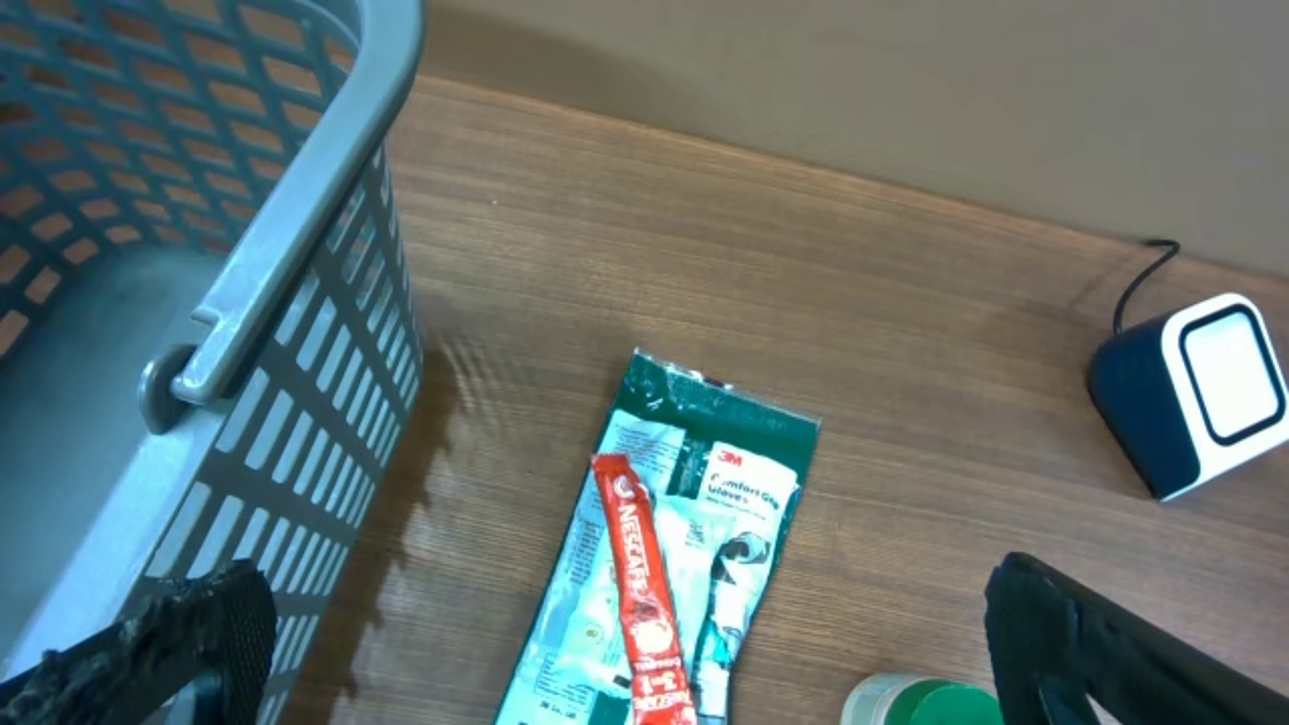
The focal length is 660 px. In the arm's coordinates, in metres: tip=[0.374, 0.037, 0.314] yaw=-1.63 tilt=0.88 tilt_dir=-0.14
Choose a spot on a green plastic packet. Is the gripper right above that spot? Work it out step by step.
Green plastic packet: pixel (718, 450)
Spot straight below the gripper: (592, 638)
Offset right in the picture ≈ 0.078 m
Offset up in the picture ≈ 0.117 m
Picture right, in the arm's axes = (cos(yaw), sin(yaw)) = (cos(-1.63), sin(-1.63)) = (-0.059, -0.998)
Picture up, in the arm's axes = (-sin(yaw), cos(yaw)) = (0.998, -0.059)
Move = offset right · picture right + offset up · picture up = 0.078 · (-0.059, -0.998) + 0.117 · (0.998, -0.059) = (0.112, -0.085) m
Target = tip + move = (0.374, 0.037) + (0.112, -0.085) = (0.486, -0.048) m
Length of the move = √(0.112² + (-0.085)²) = 0.141 m
Lined up (within 0.02 m)? 0.141 ≥ 0.02, so no
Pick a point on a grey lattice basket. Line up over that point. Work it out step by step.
Grey lattice basket: pixel (212, 341)
Spot straight below the gripper: (592, 638)
Offset right in the picture ≈ -0.097 m
Offset up in the picture ≈ 0.057 m
Picture right, in the arm's axes = (cos(yaw), sin(yaw)) = (cos(-1.63), sin(-1.63)) = (-0.059, -0.998)
Picture up, in the arm's axes = (-sin(yaw), cos(yaw)) = (0.998, -0.059)
Move = offset right · picture right + offset up · picture up = -0.097 · (-0.059, -0.998) + 0.057 · (0.998, -0.059) = (0.063, 0.093) m
Target = tip + move = (0.374, 0.037) + (0.063, 0.093) = (0.437, 0.130) m
Length of the move = √(0.063² + 0.093²) = 0.112 m
Lined up before the move (within 0.02 m)? 0.112 ≥ 0.02, so no
